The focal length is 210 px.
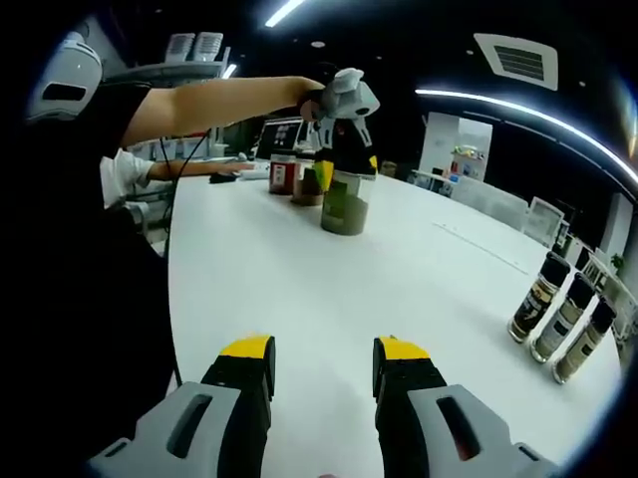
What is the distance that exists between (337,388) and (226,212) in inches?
14.76

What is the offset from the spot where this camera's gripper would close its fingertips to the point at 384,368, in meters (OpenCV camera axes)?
(0.017, 0.004, -0.047)

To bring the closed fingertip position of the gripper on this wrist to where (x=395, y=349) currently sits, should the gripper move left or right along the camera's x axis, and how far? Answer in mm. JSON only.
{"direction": "right", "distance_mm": 25}

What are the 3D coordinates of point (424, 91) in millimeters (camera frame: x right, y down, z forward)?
(1941, -2868, 2961)

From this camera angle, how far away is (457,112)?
352.0 cm

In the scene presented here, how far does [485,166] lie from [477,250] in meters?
3.678

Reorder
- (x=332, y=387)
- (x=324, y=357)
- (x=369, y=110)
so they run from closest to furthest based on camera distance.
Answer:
(x=332, y=387) → (x=324, y=357) → (x=369, y=110)

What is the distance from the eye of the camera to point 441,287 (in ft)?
0.821

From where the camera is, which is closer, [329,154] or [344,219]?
[329,154]

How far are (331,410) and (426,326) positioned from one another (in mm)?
130

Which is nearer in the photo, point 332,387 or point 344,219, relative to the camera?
point 332,387

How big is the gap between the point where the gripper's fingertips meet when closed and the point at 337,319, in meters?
0.063

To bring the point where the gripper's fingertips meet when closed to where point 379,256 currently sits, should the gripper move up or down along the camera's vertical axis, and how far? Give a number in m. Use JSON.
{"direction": "up", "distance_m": 0.030}

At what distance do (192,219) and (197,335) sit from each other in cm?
27.6

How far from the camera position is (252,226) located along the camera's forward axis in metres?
0.349

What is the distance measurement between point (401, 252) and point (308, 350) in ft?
0.776

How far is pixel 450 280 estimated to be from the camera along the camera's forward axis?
0.877 feet

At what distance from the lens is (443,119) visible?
3.848 meters

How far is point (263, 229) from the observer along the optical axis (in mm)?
342

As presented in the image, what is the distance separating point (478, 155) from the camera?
276.3 centimetres

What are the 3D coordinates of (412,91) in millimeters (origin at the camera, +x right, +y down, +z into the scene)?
(1816, -3044, 3233)

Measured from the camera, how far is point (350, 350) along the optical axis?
15.6 centimetres

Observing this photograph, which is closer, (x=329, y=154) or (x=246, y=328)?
(x=246, y=328)

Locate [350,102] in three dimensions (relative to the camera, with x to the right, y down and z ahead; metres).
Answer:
(0.039, -0.200, 0.258)

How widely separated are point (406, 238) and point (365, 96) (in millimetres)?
266

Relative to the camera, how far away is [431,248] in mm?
360

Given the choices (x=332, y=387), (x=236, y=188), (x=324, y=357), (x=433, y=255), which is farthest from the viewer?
(x=236, y=188)
